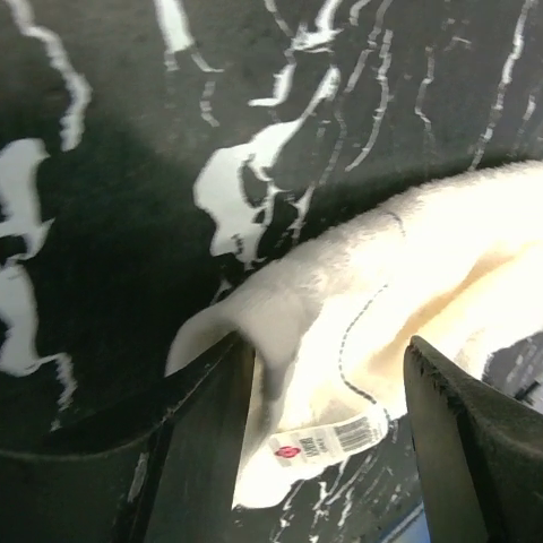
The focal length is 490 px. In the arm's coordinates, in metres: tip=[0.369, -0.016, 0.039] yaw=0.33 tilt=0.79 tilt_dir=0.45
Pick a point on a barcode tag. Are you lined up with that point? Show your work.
Barcode tag: pixel (325, 444)
Going straight down, the gripper lands at: (319, 333)
Error right in the image ≈ -0.005 m
Error up in the image ≈ -0.060 m
Image right, in the arm's axes = (cos(yaw), sin(yaw)) = (cos(0.33), sin(0.33)) = (0.946, 0.324)
Image up, in the arm's axes = (-sin(yaw), cos(yaw)) = (-0.324, 0.946)
Move = error right * image right + error up * image up = -0.005 * (0.946, 0.324) + (-0.060) * (-0.324, 0.946) = (0.015, -0.058) m
Goal = tip + move = (0.369, -0.016) + (0.015, -0.058) = (0.384, -0.074) m
Distance to move = sqrt(0.015^2 + (-0.058)^2) = 0.060 m
Lined up (within 0.02 m)? 0.060 >= 0.02, so no
